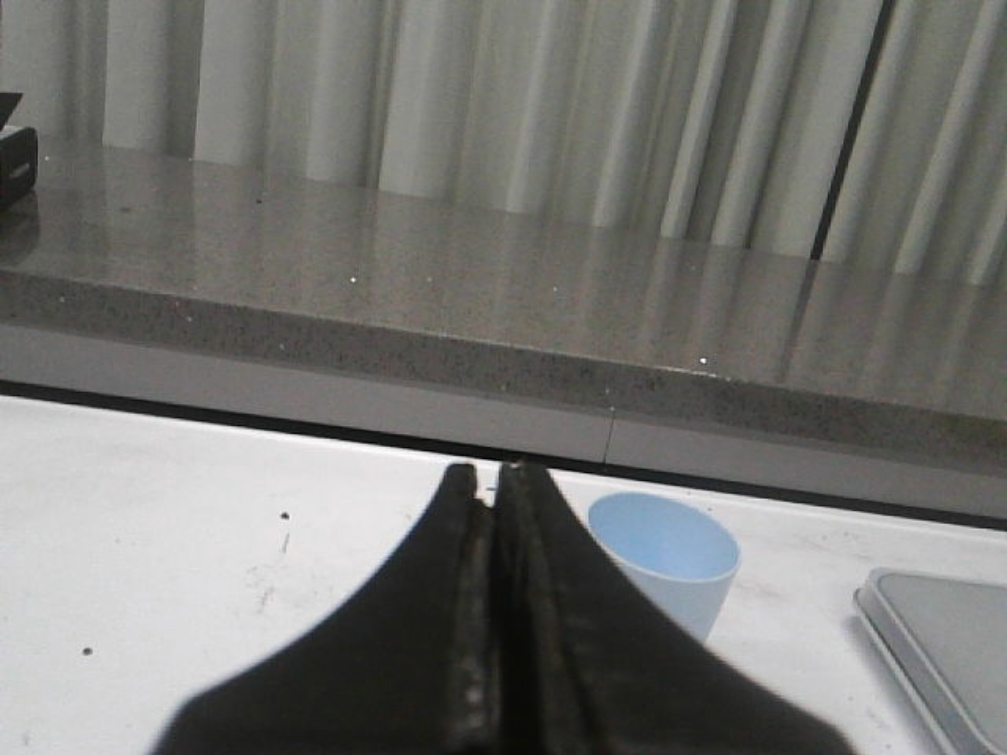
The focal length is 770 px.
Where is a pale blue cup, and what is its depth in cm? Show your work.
Pixel: (672, 549)
Edges: (611, 495), (724, 598)
Apparent size = √((724 − 611)² + (598 − 495)²) = 153 px
True size ≈ 7.9 cm
Depth = focal length × true size ÷ apparent size = 770 × 7.9 ÷ 153 = 39.8 cm
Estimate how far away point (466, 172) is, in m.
1.206
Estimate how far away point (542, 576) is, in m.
0.087
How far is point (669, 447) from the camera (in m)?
0.612
